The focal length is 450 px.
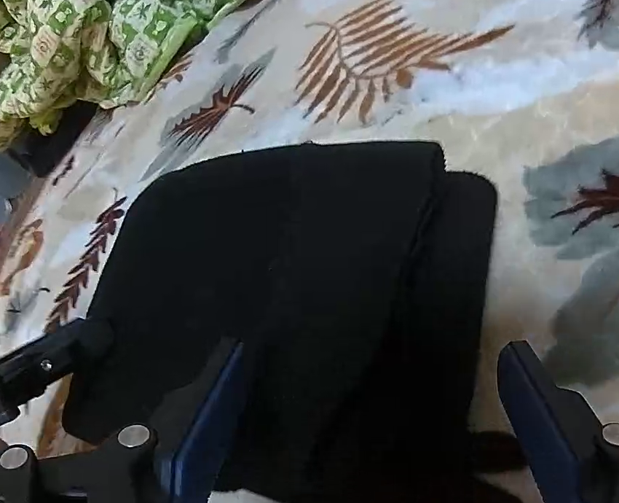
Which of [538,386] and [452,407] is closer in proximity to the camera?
[538,386]

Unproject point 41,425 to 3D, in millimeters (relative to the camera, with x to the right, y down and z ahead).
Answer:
(-230, 146, 308)

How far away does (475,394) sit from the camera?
0.131m

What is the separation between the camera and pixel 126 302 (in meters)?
0.208

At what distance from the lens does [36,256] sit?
52.4 centimetres

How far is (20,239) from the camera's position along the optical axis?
0.660 metres

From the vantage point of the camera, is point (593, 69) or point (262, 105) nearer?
point (593, 69)

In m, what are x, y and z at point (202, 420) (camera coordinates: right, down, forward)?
(-0.023, 0.035, 0.086)

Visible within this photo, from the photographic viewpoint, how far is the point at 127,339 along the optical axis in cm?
19.5

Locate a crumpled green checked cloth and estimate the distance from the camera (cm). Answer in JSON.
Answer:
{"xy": [90, 19], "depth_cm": 51.7}

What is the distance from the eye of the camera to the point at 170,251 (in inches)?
8.06

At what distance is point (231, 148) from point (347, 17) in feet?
0.474

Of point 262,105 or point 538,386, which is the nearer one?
point 538,386

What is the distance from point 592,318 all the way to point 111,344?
0.662 ft

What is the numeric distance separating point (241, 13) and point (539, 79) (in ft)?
1.441

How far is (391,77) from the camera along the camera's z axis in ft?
0.821

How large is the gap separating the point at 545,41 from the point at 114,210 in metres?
0.386

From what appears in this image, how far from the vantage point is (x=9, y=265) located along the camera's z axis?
0.627m
